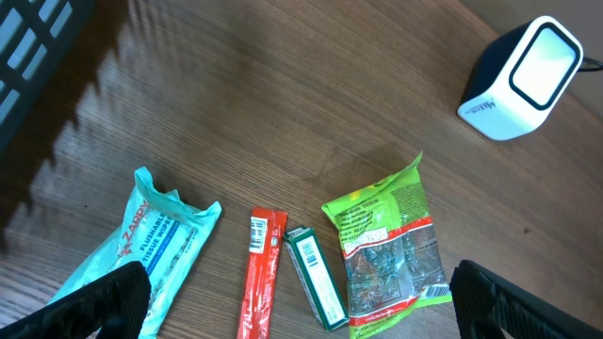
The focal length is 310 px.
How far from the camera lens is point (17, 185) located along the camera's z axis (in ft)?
0.788

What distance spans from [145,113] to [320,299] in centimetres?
23.3

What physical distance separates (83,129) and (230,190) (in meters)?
0.135

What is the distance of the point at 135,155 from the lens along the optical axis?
270 millimetres

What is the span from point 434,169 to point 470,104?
0.301 feet

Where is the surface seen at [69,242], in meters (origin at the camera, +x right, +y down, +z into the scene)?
(-0.191, 0.059, 0.248)

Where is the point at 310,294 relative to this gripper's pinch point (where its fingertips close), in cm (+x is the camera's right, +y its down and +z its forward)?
(0.8, 8.0, 18.5)

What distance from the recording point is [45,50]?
0.705 ft

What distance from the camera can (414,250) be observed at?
0.315m

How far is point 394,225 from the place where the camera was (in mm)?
308

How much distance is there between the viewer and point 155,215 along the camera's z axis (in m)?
0.240

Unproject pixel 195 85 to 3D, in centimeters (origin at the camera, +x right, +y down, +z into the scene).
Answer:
(-10.3, -8.2, 29.4)

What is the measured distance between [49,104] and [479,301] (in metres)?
0.323

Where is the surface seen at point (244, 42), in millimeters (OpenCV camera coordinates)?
(-60, -132, 315)

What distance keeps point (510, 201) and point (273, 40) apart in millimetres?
379

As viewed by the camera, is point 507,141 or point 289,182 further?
point 507,141

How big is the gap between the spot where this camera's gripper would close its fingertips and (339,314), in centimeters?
21.3

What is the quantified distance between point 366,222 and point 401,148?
0.390 feet

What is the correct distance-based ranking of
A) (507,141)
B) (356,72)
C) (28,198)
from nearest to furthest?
(28,198) < (356,72) < (507,141)

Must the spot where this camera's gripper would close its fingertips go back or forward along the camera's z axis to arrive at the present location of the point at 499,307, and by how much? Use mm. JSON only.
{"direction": "back", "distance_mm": 23}

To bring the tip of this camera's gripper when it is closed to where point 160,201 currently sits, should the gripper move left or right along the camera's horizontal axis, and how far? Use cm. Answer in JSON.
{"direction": "left", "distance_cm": 11.5}

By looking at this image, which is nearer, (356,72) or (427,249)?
(427,249)

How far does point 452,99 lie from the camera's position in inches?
15.86

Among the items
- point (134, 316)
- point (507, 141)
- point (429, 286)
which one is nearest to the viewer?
point (134, 316)

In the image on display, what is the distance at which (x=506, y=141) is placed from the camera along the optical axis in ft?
1.405

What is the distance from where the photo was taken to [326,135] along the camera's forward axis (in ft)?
1.101

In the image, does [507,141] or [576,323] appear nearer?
[576,323]
